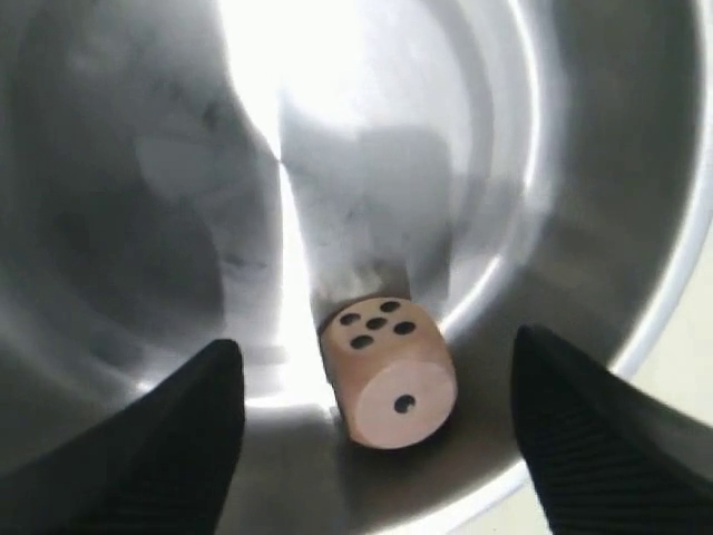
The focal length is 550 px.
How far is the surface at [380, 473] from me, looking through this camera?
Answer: 0.147 m
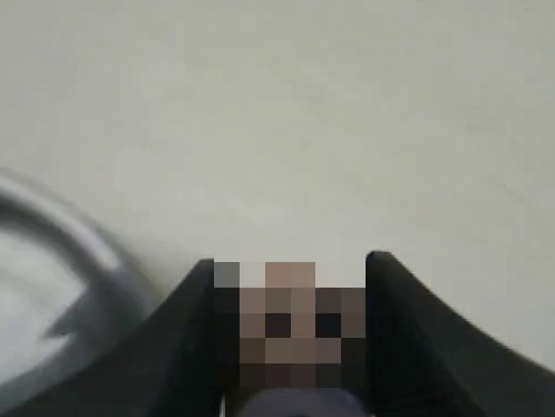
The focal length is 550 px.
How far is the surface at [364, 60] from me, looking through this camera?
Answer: 0.263 m
